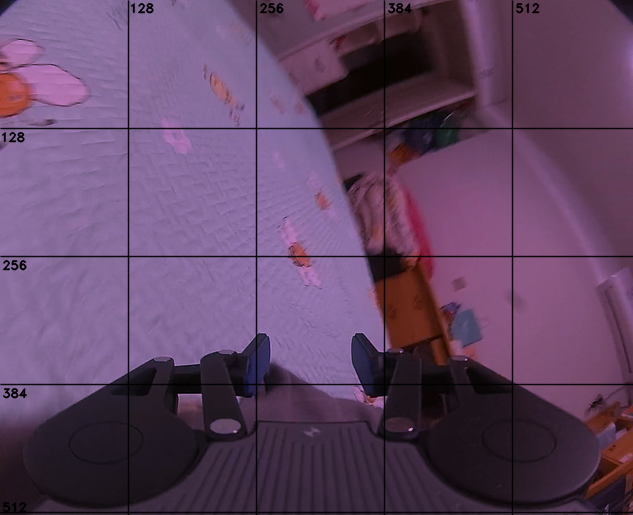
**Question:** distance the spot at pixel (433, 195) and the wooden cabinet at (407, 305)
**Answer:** 3.9 feet.

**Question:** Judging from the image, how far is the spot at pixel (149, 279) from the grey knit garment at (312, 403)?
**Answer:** 0.7 feet.

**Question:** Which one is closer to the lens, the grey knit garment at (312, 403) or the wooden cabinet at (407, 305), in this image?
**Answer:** The grey knit garment.

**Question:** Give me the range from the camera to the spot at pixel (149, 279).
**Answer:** 0.7 feet.

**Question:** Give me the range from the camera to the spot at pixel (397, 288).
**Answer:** 5.3 feet.

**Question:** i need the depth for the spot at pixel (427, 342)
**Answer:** 4.8 feet.

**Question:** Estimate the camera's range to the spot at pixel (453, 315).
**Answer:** 6.1 feet.

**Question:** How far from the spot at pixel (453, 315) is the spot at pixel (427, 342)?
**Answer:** 1.8 feet.

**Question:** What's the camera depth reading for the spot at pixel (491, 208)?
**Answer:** 6.6 feet.

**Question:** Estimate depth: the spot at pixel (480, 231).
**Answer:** 6.5 feet.

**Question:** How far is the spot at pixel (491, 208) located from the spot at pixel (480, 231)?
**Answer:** 0.8 feet.

